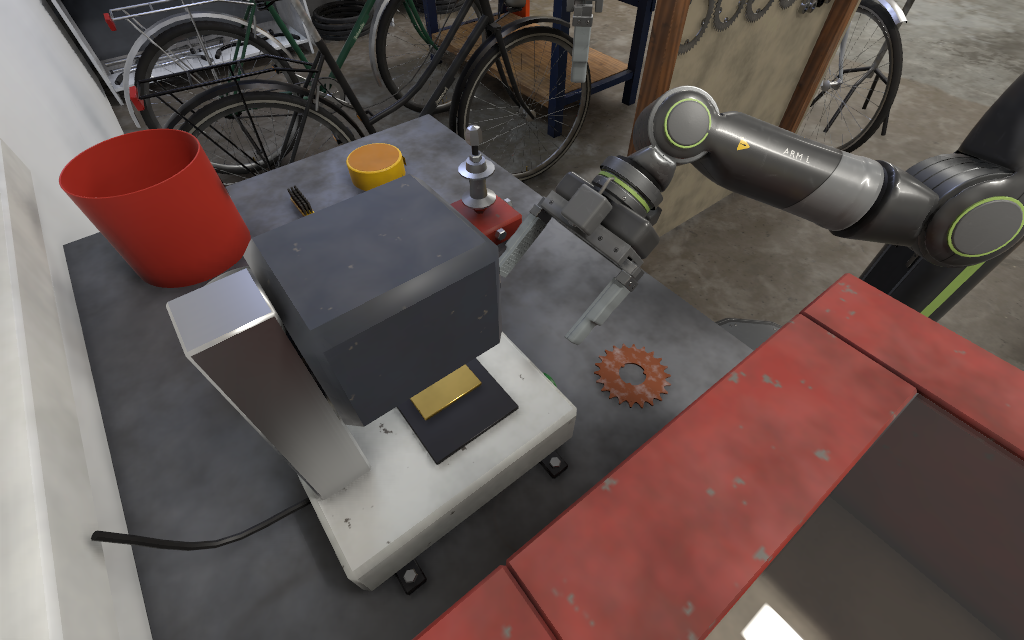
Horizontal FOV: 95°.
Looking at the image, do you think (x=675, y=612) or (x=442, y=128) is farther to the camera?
(x=442, y=128)

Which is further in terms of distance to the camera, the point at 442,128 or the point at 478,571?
the point at 442,128

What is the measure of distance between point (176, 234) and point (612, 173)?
593 millimetres

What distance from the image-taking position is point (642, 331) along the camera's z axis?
637mm

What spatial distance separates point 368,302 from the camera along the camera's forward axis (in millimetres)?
274

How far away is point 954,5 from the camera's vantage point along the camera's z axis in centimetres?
392.4

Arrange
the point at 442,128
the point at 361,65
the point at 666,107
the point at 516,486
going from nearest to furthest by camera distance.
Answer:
the point at 666,107, the point at 516,486, the point at 442,128, the point at 361,65

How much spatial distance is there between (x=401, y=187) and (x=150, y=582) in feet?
1.482

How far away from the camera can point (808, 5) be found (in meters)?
1.618

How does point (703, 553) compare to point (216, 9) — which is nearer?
point (703, 553)

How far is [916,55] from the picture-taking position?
3.295m

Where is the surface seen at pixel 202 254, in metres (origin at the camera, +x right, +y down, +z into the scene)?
(-0.452, -0.096, 0.683)

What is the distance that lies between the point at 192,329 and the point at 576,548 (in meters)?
0.239

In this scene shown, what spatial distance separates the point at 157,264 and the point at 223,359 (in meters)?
0.534

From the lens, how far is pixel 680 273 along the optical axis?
194.6cm

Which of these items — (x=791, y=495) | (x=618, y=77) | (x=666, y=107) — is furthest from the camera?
(x=618, y=77)

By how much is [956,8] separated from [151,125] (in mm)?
5846

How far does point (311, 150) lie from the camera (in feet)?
8.521

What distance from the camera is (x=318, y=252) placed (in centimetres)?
30.1

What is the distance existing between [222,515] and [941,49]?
492.6 cm

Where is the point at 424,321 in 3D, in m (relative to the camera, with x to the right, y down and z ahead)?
(-0.056, 0.001, 0.302)

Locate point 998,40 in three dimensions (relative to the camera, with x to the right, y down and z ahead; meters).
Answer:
(3.583, -2.058, 3.444)

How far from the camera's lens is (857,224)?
455mm
